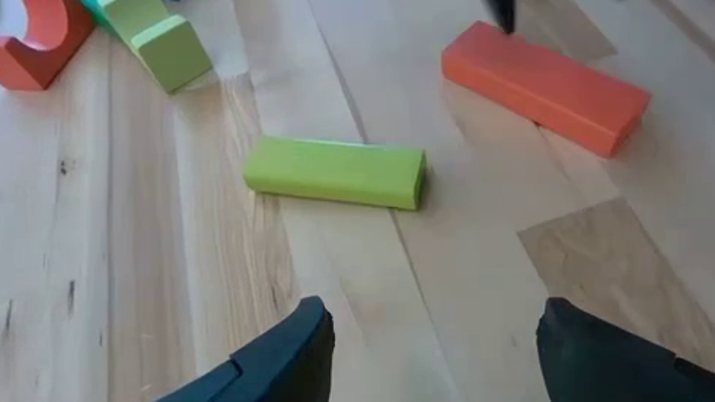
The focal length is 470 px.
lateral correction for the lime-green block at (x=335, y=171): left
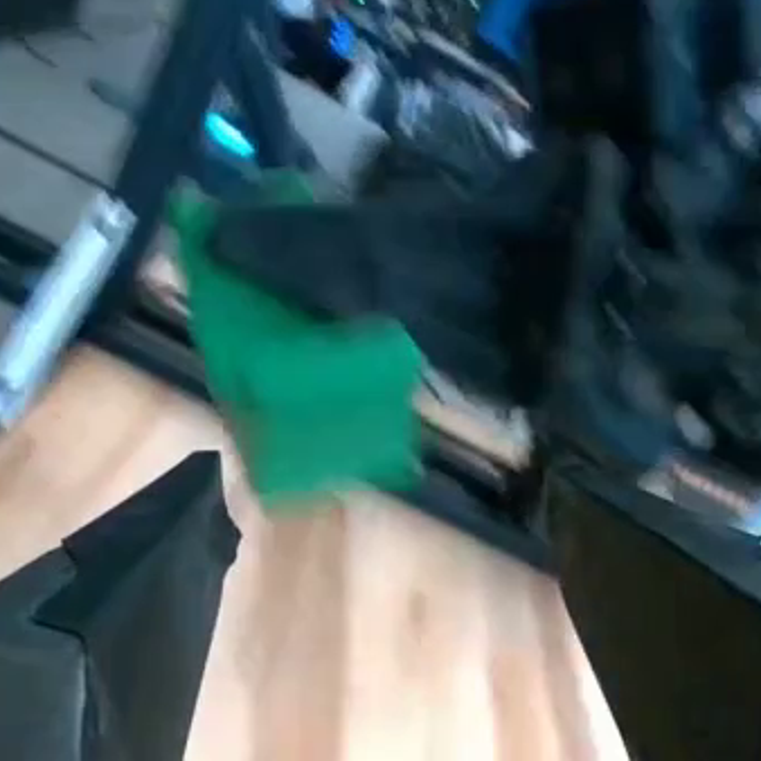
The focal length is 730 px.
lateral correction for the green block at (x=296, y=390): left
